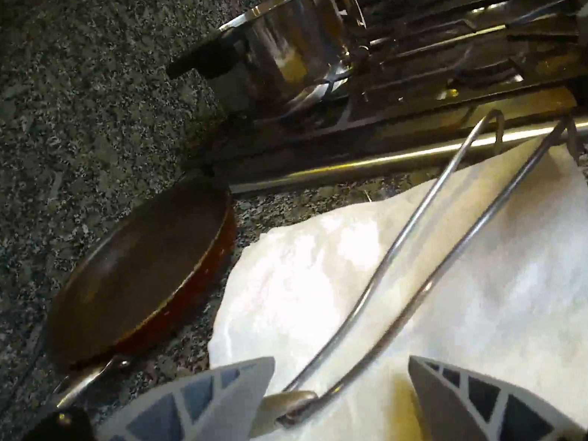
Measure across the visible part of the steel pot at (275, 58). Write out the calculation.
True span ≈ 17.8 cm
Edge pixels: (216, 93), (359, 8)
Span in pixels = √((359 - 216)² + (93 - 8)²) = 166 px
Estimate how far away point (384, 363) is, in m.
0.13
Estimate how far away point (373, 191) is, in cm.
29.1
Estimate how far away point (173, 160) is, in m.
0.51
